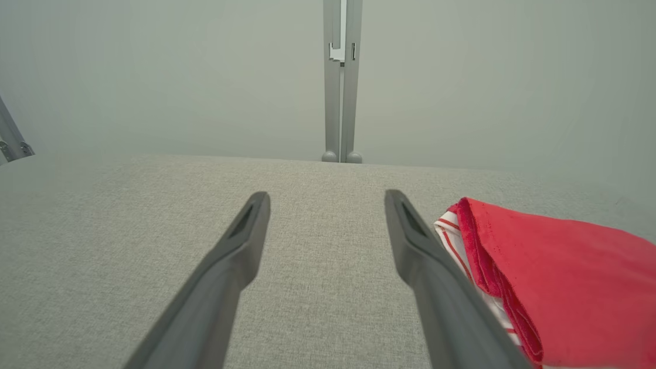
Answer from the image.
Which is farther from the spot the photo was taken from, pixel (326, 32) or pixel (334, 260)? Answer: Pixel (326, 32).
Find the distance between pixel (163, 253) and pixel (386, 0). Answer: 0.596 m.
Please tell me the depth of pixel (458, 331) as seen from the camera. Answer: 0.063 m.
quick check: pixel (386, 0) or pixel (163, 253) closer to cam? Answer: Pixel (163, 253).
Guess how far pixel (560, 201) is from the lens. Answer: 0.379 m.
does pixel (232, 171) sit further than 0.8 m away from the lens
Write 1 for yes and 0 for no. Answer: 0
